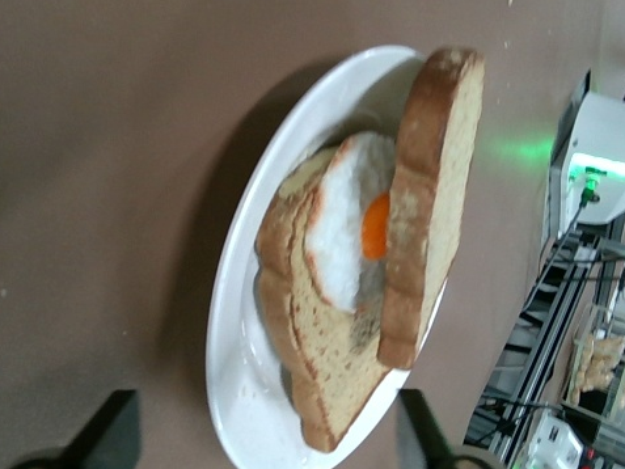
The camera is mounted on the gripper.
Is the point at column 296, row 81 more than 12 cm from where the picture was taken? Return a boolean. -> True
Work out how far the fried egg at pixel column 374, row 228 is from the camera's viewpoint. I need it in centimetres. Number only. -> 24.8
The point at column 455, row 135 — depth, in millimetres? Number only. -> 229
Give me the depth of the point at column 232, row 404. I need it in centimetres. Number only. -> 21.6
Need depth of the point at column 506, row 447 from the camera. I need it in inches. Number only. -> 51.9
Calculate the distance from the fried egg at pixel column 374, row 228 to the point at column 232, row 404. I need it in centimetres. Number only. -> 10.3
